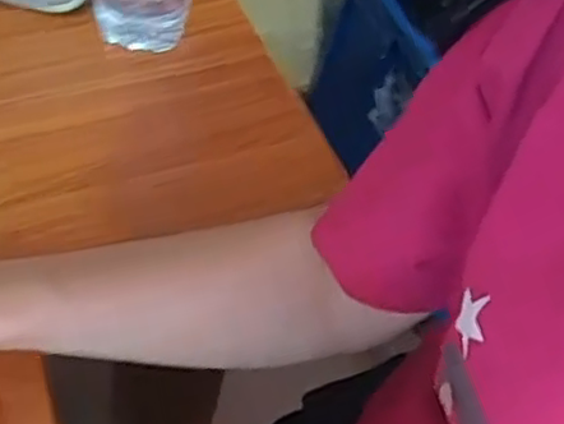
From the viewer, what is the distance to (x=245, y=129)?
0.487 m

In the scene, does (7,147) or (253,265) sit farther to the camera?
(7,147)

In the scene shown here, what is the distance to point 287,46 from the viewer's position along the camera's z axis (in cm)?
102.4

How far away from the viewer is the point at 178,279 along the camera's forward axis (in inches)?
14.02

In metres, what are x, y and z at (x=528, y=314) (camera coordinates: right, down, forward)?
(0.064, 0.026, 0.213)

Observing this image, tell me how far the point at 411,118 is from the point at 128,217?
19.9cm

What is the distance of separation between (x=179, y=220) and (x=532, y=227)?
0.271 meters

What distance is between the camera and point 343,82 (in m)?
1.006

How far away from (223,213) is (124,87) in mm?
113

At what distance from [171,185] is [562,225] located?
289 millimetres

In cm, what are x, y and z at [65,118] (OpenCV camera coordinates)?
(-13.5, -5.8, 46.7)

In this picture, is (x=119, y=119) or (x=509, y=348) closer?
(x=509, y=348)

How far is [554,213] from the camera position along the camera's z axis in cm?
20.8

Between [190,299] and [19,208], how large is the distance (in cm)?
13.4

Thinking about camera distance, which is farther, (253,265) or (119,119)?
(119,119)

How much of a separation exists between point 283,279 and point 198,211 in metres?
0.107

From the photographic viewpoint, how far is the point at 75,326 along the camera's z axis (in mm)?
336

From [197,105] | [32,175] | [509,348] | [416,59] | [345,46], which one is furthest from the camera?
[345,46]

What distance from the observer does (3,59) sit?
19.01 inches

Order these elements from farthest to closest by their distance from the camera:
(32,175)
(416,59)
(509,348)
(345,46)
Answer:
(345,46) → (416,59) → (32,175) → (509,348)

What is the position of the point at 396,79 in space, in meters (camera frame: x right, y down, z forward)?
(0.130, -0.153, 0.892)

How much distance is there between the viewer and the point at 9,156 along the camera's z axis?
0.443m

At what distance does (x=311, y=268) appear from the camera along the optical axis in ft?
1.225
